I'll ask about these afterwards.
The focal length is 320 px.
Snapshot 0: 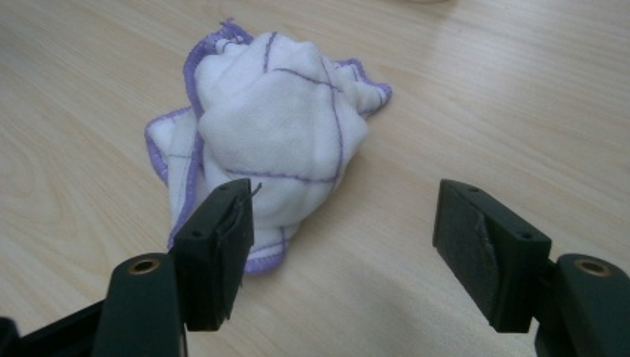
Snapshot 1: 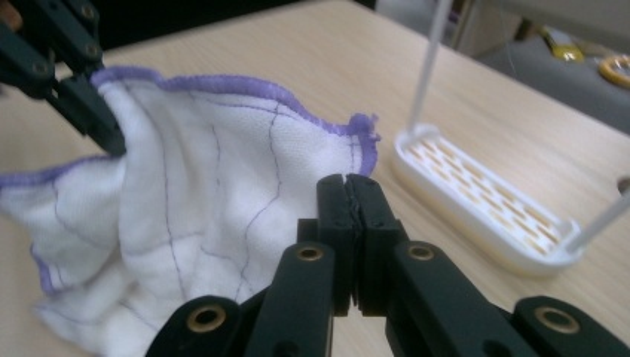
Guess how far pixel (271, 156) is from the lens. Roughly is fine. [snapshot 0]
5 in

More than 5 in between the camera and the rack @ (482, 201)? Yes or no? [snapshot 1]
Yes

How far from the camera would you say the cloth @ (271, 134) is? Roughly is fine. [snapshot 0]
5 in

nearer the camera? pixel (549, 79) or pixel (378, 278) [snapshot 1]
Pixel (378, 278)

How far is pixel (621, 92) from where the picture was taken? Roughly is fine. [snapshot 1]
62 in

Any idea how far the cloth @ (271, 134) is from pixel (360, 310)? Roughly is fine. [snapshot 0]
3 in

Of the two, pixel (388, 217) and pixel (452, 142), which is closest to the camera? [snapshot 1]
Pixel (388, 217)

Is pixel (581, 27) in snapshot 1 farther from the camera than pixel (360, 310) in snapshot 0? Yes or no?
Yes

